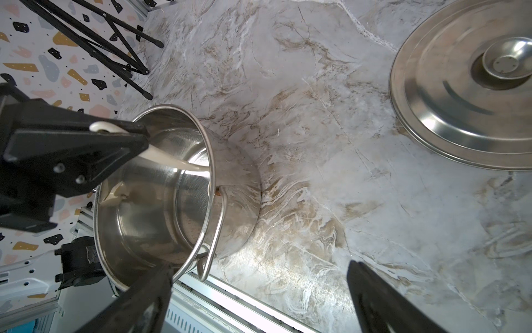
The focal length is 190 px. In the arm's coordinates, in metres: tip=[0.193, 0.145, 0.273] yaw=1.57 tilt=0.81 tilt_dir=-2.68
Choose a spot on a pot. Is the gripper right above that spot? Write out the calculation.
Pot: at (161, 207)
Going straight down, the gripper lands at: (326, 232)
Error right in the image ≈ -0.350 m
Error up in the image ≈ 0.039 m
Image right, in the arm's axes = (cos(yaw), sin(yaw)) = (cos(1.57), sin(1.57)) = (0.001, 1.000)
Image up, in the arm's axes = (-sin(yaw), cos(yaw)) = (-1.000, 0.001)
Move = error right × image right + error up × image up = -0.350 × (0.001, 1.000) + 0.039 × (-1.000, 0.001) = (-0.039, -0.350) m
Target = tip + move = (0.193, 0.145) + (-0.039, -0.350) = (0.154, -0.205) m
Length of the move = √((-0.039)² + (-0.350)²) = 0.352 m
Lined up (within 0.02 m)? 0.352 ≥ 0.02, so no
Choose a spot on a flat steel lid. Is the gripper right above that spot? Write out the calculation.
Flat steel lid: at (460, 95)
Going straight down, the gripper lands at: (326, 232)
Error right in the image ≈ 0.203 m
Error up in the image ≈ 0.187 m
Image right, in the arm's axes = (cos(yaw), sin(yaw)) = (cos(1.57), sin(1.57)) = (0.001, 1.000)
Image up, in the arm's axes = (-sin(yaw), cos(yaw)) = (-1.000, 0.001)
Move = error right × image right + error up × image up = 0.203 × (0.001, 1.000) + 0.187 × (-1.000, 0.001) = (-0.187, 0.203) m
Target = tip + move = (0.193, 0.145) + (-0.187, 0.203) = (0.006, 0.348) m
Length of the move = √((-0.187)² + 0.203²) = 0.276 m
Lined up (within 0.02 m)? 0.276 ≥ 0.02, so no
